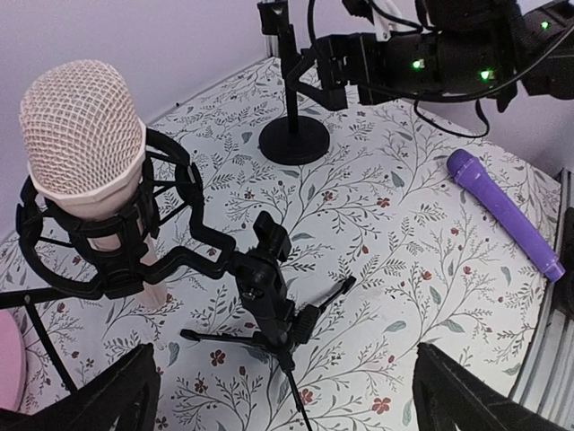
Question: Depth difference? point (x=253, y=157) vs. point (x=182, y=401). Report lengths in metres. Just the number.
Answer: 0.210

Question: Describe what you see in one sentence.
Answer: A beige microphone in a black mount on a small tripod stands on a patterned table, with a purple microphone lying to the right, a black stand behind and part of a robot arm at the top right.

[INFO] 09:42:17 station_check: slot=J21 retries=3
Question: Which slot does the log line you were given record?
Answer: Slot J21

Question: From where the camera sits, does the small black tripod support @ (x=268, y=296) lie nearer than the beige microphone @ (x=86, y=134)? (yes/no)
Answer: no

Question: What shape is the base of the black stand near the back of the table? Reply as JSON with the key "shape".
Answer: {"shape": "round"}

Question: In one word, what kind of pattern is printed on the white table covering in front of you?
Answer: Floral

